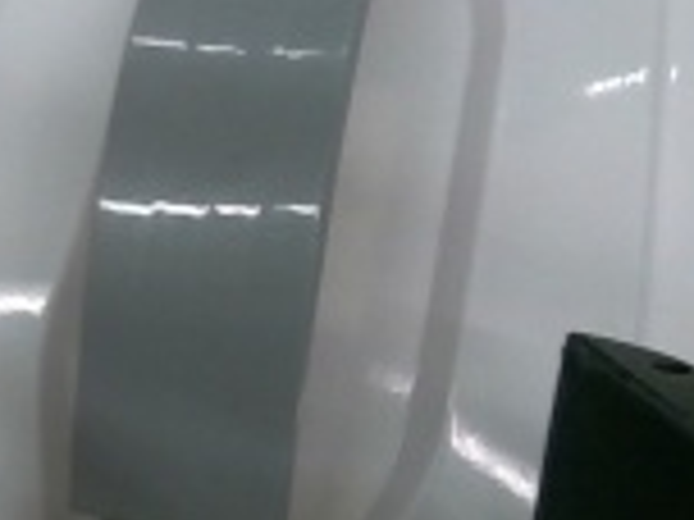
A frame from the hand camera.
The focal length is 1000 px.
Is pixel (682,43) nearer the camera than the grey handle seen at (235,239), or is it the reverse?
the grey handle seen at (235,239)
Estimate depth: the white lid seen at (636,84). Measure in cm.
about 17.5 cm
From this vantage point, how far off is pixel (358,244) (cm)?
about 15.3 cm
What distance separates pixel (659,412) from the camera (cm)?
about 8.7 cm
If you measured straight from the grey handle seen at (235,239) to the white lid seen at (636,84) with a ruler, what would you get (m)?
about 0.095 m
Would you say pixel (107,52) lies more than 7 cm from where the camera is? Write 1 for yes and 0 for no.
1
